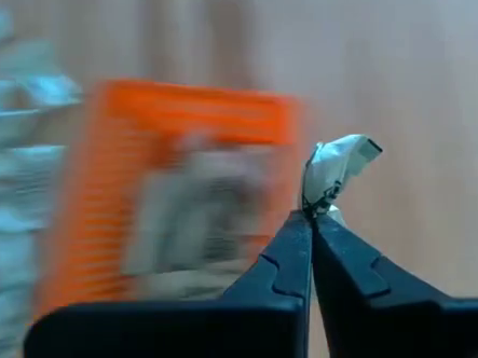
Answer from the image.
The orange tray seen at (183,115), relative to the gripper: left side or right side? Left
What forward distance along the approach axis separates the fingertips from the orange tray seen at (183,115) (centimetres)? ~11.6 cm
